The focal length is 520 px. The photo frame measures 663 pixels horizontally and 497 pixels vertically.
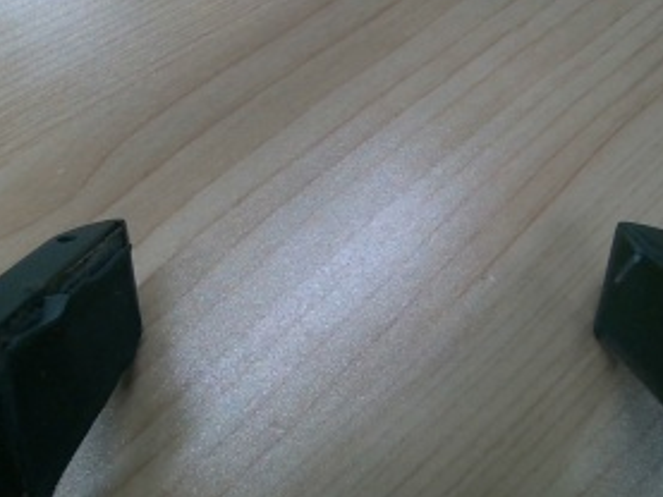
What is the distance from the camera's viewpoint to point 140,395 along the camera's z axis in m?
0.097

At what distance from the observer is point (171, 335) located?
101 mm

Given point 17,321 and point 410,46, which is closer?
point 17,321

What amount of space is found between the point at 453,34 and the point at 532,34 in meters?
0.021

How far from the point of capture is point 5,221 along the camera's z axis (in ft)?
0.363

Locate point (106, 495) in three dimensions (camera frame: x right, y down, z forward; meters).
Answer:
(-0.039, 0.043, 0.090)

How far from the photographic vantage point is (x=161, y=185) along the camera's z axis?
0.376ft

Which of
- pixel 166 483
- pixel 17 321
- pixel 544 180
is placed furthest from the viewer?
pixel 544 180

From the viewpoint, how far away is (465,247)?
4.33 inches

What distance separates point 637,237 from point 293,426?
0.216ft

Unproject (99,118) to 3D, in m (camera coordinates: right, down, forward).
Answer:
(-0.054, -0.030, 0.121)

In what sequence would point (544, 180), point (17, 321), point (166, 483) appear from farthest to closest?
point (544, 180) > point (166, 483) > point (17, 321)

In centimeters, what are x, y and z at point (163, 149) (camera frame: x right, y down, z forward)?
(-3.8, -2.3, 11.8)

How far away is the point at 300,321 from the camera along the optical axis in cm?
10.3

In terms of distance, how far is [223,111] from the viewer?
0.123m

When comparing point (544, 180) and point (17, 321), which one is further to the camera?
point (544, 180)

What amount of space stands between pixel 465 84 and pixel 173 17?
0.076 metres

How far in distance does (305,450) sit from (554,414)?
47mm

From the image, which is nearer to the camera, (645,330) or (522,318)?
(645,330)

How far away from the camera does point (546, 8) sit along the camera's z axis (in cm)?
13.8

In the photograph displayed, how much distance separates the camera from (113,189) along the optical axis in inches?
4.49

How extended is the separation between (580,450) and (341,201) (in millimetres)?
67

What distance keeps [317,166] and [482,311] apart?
48 millimetres
